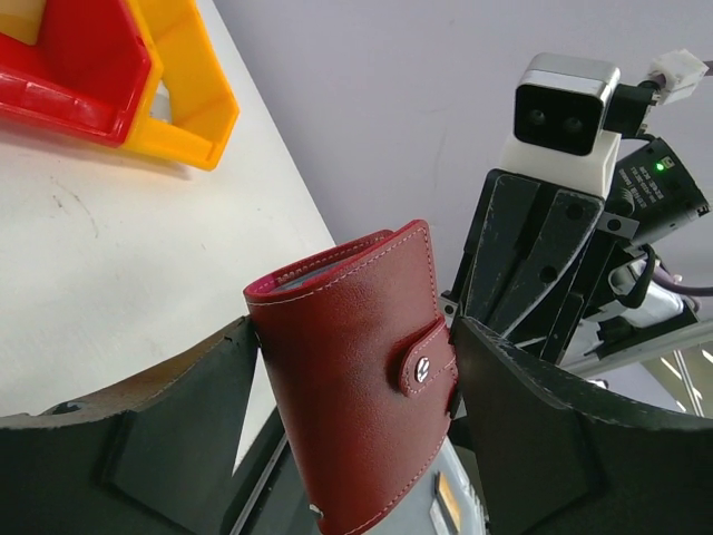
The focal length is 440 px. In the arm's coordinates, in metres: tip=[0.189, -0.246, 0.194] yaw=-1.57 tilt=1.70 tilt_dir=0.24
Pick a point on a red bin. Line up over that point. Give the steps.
Red bin: at (80, 80)
Going straight down, the gripper lands at: (354, 324)
Error right in the picture: about -0.126 m
Error up in the picture: about 0.227 m
Picture right, in the arm's axes = (cos(yaw), sin(yaw)) = (cos(-1.57), sin(-1.57)) = (0.001, -1.000)
Picture up, in the arm's axes = (-sin(yaw), cos(yaw)) = (1.000, 0.001)
Move = error right * picture right + error up * picture up = -0.126 * (0.001, -1.000) + 0.227 * (1.000, 0.001) = (0.227, 0.126) m
Target = tip + move = (0.189, -0.246) + (0.227, 0.126) = (0.416, -0.120) m
Distance to move = sqrt(0.227^2 + 0.126^2) = 0.260 m
Lined up before moving (within 0.02 m)? 0.260 >= 0.02, so no
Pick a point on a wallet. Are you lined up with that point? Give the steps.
Wallet: at (350, 323)
Going straight down, the gripper lands at: (354, 324)
Error right in the picture: about -0.006 m
Error up in the picture: about -0.006 m
Picture right, in the arm's axes = (cos(yaw), sin(yaw)) = (cos(-1.57), sin(-1.57)) = (0.001, -1.000)
Picture up, in the arm's axes = (-sin(yaw), cos(yaw)) = (1.000, 0.001)
Move = error right * picture right + error up * picture up = -0.006 * (0.001, -1.000) + (-0.006) * (1.000, 0.001) = (-0.006, 0.006) m
Target = tip + move = (0.189, -0.246) + (-0.006, 0.006) = (0.183, -0.240) m
Distance to move = sqrt((-0.006)^2 + 0.006^2) = 0.008 m
Lined up (within 0.02 m)? 0.008 < 0.02, so yes
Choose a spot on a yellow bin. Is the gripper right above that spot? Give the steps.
Yellow bin: at (204, 106)
Going straight down, the gripper lands at: (354, 324)
Error right in the picture: about -0.063 m
Error up in the picture: about 0.331 m
Picture right, in the arm's axes = (cos(yaw), sin(yaw)) = (cos(-1.57), sin(-1.57)) = (0.001, -1.000)
Picture up, in the arm's axes = (-sin(yaw), cos(yaw)) = (1.000, 0.001)
Move = error right * picture right + error up * picture up = -0.063 * (0.001, -1.000) + 0.331 * (1.000, 0.001) = (0.331, 0.063) m
Target = tip + move = (0.189, -0.246) + (0.331, 0.063) = (0.520, -0.183) m
Distance to move = sqrt(0.331^2 + 0.063^2) = 0.337 m
Lined up (within 0.02 m)? 0.337 >= 0.02, so no
